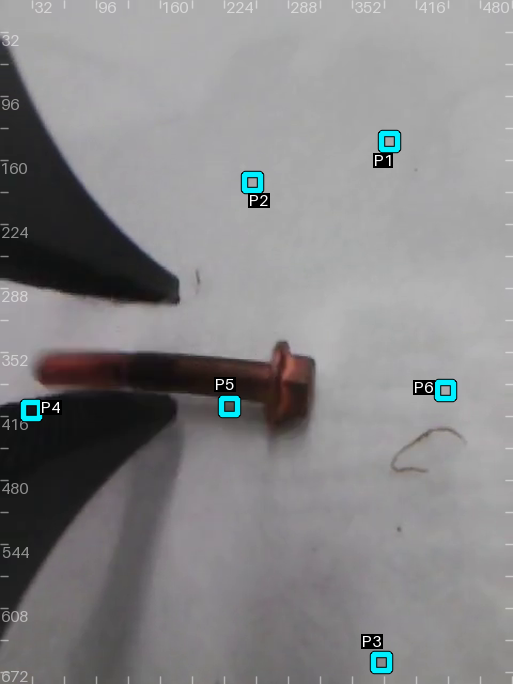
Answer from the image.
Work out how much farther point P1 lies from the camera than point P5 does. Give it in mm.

37

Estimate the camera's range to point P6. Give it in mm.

119

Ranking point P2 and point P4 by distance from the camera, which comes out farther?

point P2

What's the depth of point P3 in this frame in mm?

95

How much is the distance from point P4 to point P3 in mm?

80

